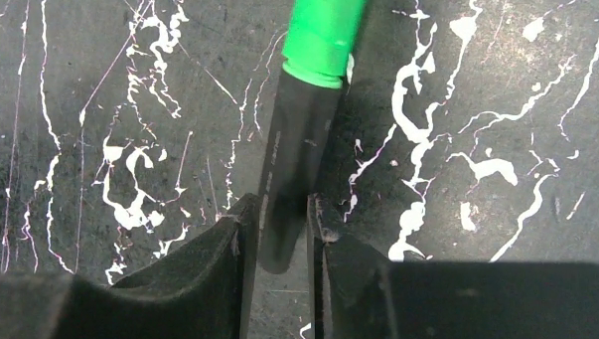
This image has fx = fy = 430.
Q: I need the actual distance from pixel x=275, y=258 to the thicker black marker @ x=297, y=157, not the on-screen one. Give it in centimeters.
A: 4.7 cm
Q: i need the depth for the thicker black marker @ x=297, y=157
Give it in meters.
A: 0.140 m
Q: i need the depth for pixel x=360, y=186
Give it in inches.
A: 6.5 in
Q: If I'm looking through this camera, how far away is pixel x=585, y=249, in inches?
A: 6.0 in
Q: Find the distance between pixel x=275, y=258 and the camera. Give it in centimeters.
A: 16.7 cm
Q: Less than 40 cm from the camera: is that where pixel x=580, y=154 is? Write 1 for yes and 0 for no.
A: 1
